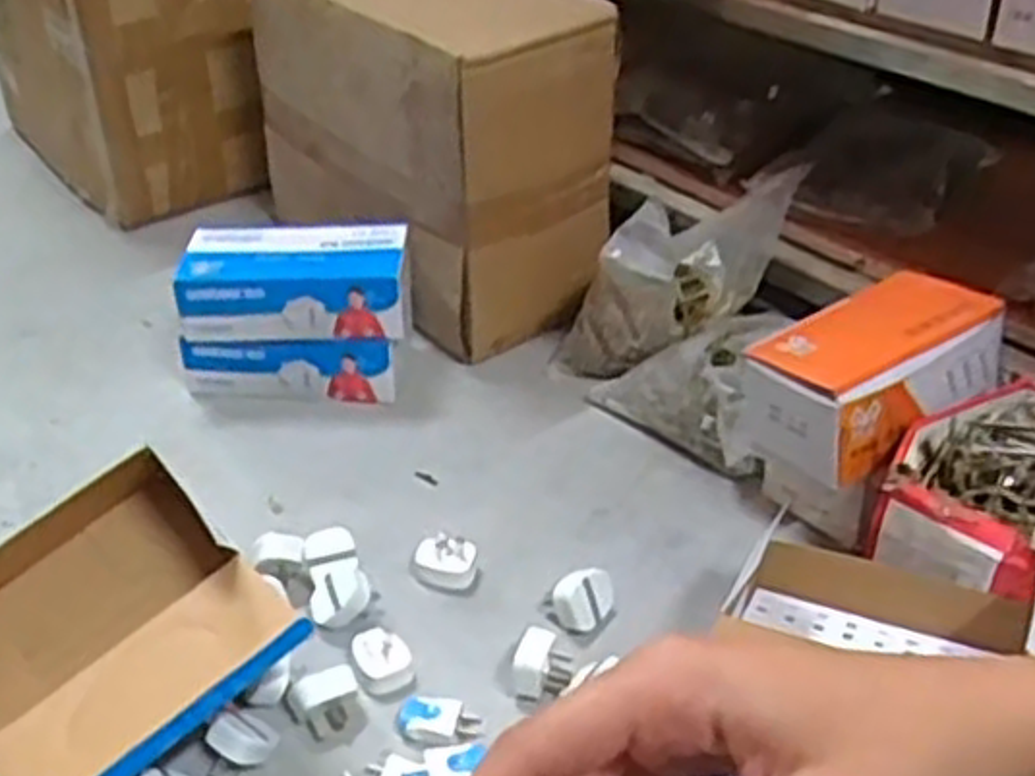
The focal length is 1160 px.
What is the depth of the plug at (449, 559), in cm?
99.7
